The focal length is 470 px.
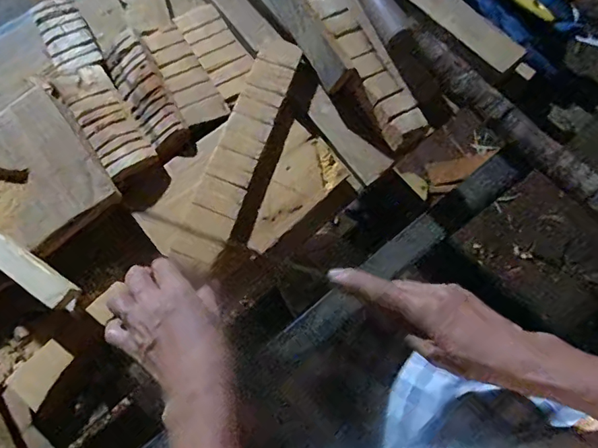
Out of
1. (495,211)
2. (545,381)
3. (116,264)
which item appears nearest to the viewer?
(545,381)

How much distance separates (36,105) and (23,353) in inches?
9.33

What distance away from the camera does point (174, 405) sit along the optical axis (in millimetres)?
319

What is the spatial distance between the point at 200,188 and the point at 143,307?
13.0cm

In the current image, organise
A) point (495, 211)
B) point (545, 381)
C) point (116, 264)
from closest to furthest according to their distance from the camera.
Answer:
point (545, 381) → point (116, 264) → point (495, 211)

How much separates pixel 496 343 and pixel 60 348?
0.352m

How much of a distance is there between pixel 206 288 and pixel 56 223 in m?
0.149

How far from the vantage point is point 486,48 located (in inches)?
19.90

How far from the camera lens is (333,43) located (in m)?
0.459

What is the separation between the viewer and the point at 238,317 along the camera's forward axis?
42.8cm

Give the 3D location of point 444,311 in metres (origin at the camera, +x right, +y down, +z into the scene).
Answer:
(0.108, 0.065, 0.358)

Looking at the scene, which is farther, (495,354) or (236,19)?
(236,19)

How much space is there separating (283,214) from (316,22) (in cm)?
19.6

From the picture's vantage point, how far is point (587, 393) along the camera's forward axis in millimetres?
329

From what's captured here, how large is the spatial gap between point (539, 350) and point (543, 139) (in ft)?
0.781

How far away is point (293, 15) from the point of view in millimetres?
480

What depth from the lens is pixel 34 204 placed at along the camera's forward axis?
0.418 meters

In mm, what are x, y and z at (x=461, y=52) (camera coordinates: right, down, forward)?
(174, -185, 507)

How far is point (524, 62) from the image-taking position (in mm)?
530

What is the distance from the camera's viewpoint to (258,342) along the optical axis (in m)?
0.432

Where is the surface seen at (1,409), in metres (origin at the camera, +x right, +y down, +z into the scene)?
(-0.245, 0.153, 0.377)

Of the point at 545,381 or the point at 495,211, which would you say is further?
the point at 495,211

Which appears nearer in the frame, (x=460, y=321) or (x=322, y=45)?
(x=460, y=321)
